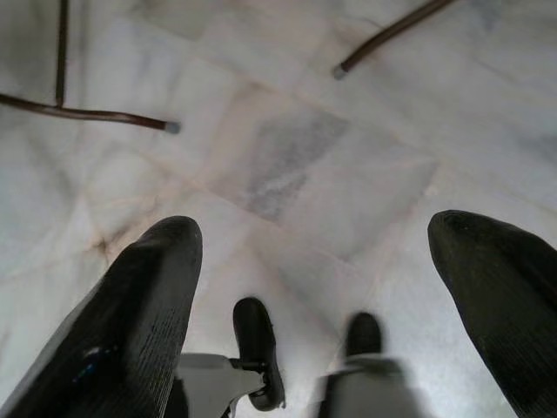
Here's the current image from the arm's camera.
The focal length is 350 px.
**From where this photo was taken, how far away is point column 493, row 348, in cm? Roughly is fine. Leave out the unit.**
7

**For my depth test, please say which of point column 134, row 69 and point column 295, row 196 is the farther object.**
point column 134, row 69

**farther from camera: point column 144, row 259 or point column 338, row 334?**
point column 338, row 334

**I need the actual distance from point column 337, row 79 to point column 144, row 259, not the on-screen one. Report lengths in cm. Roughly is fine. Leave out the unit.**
74

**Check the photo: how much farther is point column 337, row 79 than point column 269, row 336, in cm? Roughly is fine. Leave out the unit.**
13

